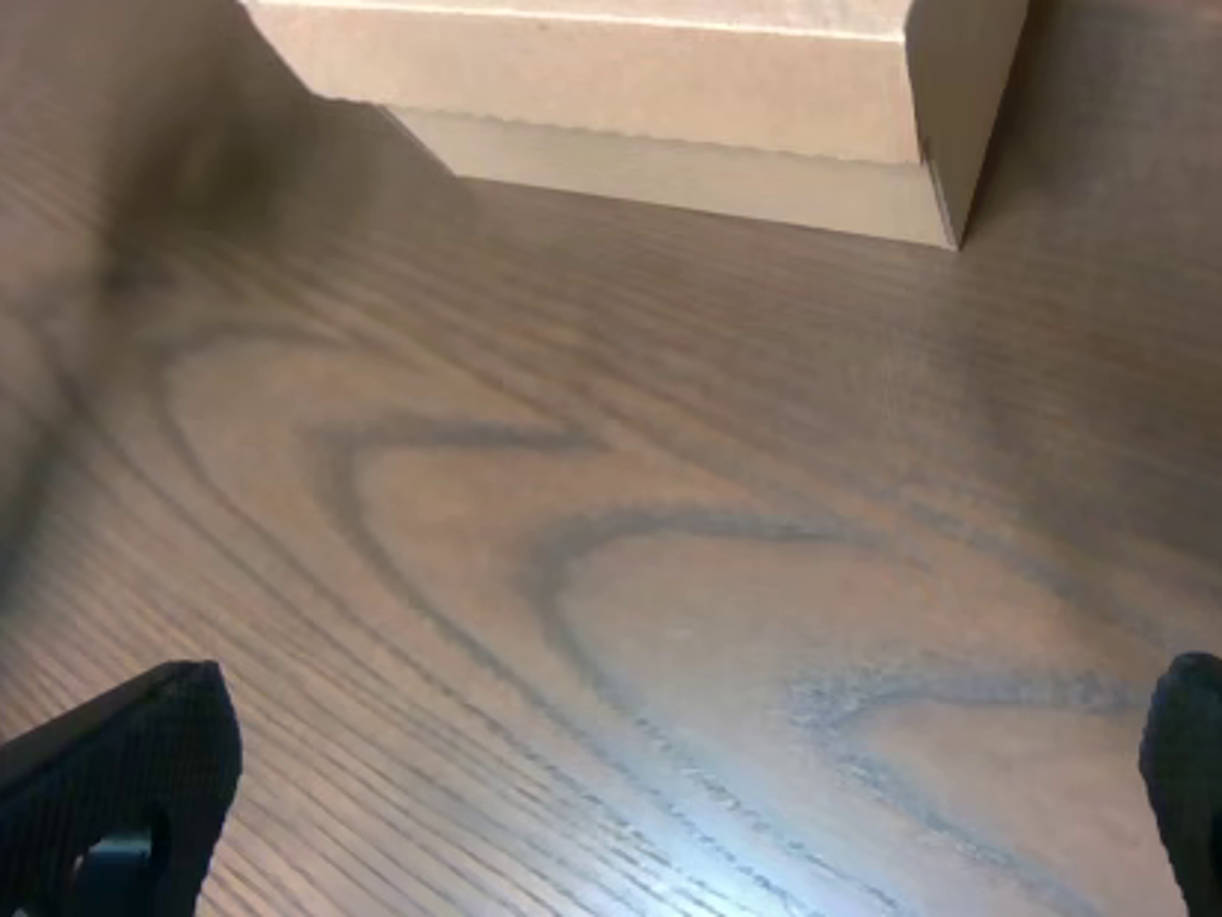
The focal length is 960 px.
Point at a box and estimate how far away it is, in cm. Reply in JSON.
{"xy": [702, 31], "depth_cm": 21.0}
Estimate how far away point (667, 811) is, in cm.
26.0
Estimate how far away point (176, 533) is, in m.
0.358
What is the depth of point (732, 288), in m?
0.306
